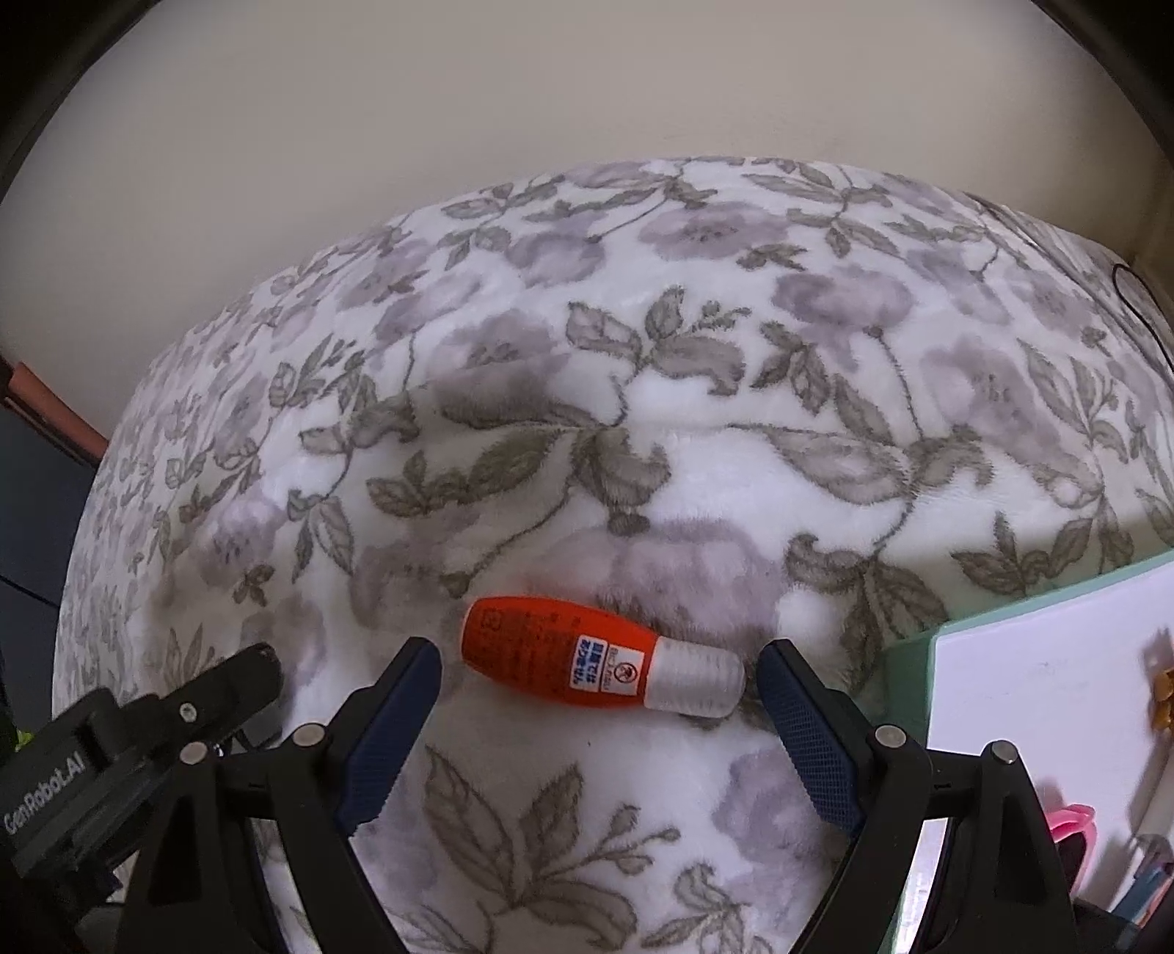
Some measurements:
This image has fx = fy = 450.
### Please tell me the depth of the white cap at column 690, row 680 as seen from the camera.
A: 6.8 centimeters
B: 10.4 centimeters
C: 2.9 centimeters
D: 4.4 centimeters
B

### How wide must the gripper open to fit around the orange bottle?
A: 3.8 centimeters
B: 2.5 centimeters
B

### Guess how far the floral blanket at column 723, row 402 is from the lens.
A: 14.8 centimeters
B: 26.7 centimeters
A

### What depth does the camera see the orange bottle at?
A: 16.8 centimeters
B: 11.0 centimeters
B

